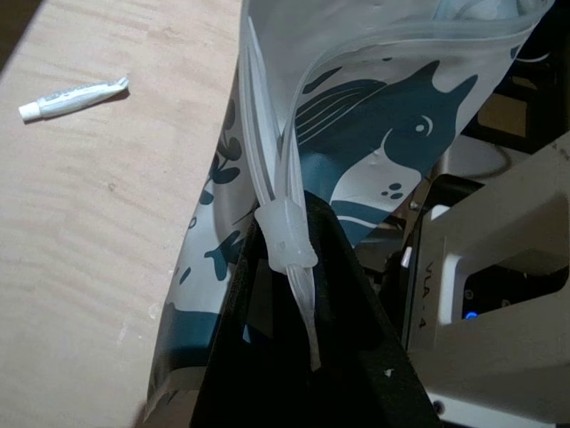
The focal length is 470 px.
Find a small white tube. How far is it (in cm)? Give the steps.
Position in the image: (73, 99)
Opposite edges: (20, 116), (128, 82)
Span in pixels = sqrt((128 - 20)^2 + (116 - 82)^2) = 113 px
True span: about 7.3 cm
Distance from the camera = focal length * true span / span in pixels = 470 * 7.3 / 113 = 30.4 cm
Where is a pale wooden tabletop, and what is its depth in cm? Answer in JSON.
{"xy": [30, 241], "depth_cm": 27.9}
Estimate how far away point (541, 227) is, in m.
0.31
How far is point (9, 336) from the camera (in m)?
0.26
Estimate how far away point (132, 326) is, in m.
0.28
